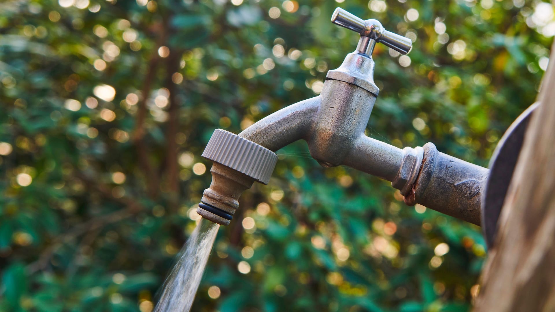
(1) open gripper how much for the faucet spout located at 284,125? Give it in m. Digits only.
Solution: 0.018
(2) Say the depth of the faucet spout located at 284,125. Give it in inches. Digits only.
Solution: 15.2
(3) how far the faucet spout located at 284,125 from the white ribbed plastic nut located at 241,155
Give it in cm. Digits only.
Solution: 3.5
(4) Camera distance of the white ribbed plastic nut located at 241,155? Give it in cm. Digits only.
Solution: 36.2
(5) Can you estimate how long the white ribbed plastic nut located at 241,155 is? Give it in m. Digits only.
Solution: 0.034
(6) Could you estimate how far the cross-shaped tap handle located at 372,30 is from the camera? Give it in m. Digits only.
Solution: 0.384
